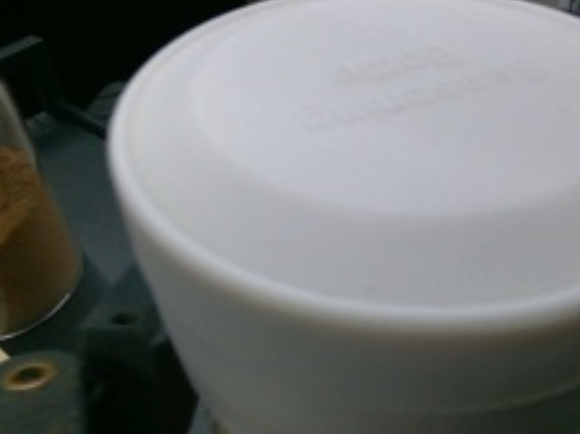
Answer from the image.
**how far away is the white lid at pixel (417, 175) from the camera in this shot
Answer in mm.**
54 millimetres.

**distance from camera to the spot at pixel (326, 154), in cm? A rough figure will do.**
6 centimetres.

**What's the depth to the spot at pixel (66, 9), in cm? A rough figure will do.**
126 centimetres.

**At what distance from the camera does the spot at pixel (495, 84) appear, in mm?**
63 millimetres.

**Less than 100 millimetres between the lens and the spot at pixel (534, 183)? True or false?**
True.

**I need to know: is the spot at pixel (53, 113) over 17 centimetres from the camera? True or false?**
True.

